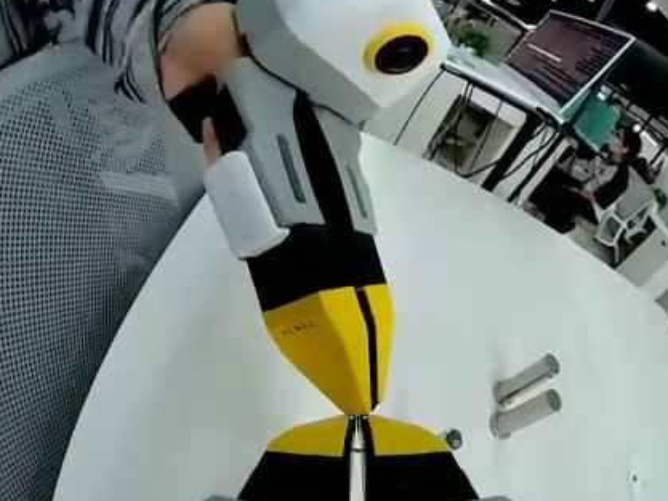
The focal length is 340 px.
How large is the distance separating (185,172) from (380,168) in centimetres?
26.0

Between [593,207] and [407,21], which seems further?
[593,207]

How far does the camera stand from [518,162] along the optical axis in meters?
1.795

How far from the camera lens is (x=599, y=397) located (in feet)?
1.008

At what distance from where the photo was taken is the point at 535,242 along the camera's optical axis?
1.623 feet

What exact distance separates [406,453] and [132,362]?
185 mm

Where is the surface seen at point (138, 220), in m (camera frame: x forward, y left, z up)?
(0.249, 0.163, 0.027)

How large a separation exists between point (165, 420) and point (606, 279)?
776 mm

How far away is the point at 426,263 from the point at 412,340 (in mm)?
103

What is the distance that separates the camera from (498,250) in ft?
1.403

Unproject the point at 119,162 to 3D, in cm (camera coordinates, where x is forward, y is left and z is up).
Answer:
(22.2, 16.8, 7.1)

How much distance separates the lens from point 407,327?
0.284 metres

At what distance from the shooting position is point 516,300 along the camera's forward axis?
14.54 inches

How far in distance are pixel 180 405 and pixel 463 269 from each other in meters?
0.318

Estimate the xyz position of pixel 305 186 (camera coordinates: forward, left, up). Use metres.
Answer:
(0.113, 0.010, 0.022)

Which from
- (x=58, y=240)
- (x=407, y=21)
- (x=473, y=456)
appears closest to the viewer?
(x=407, y=21)

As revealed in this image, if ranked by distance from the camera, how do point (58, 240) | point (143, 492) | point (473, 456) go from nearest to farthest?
point (143, 492) < point (58, 240) < point (473, 456)

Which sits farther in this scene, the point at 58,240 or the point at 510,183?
the point at 510,183

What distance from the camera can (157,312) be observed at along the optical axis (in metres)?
0.214

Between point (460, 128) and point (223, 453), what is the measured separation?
2514 millimetres

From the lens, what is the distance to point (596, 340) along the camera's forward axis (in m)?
0.386

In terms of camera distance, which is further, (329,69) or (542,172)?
(542,172)

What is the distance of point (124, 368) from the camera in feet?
0.587
